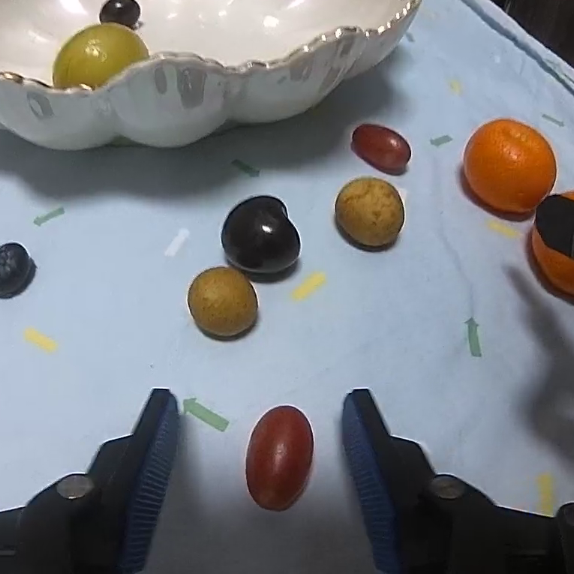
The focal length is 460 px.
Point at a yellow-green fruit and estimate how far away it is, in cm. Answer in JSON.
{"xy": [220, 299], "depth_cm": 14.4}
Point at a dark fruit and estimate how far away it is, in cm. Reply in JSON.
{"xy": [258, 235], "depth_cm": 15.5}
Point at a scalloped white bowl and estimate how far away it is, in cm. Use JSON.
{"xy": [258, 18], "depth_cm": 27.8}
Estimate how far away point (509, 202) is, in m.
0.175
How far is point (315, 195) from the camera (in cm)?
19.1
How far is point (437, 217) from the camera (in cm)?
18.4
